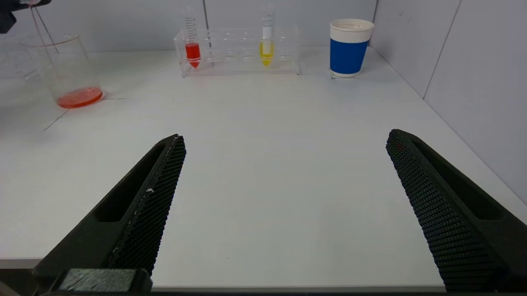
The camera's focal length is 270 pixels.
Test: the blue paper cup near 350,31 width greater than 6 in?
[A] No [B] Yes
[A] No
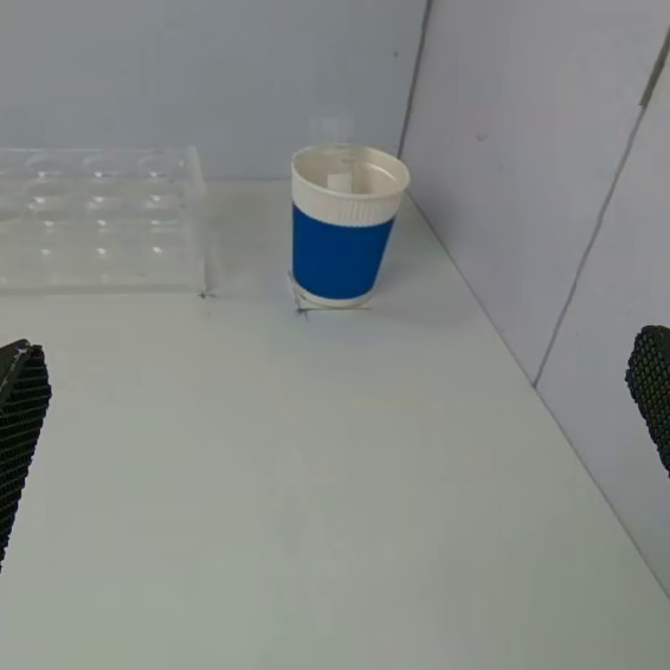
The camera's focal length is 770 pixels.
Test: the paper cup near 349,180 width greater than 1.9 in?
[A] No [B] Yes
[B] Yes
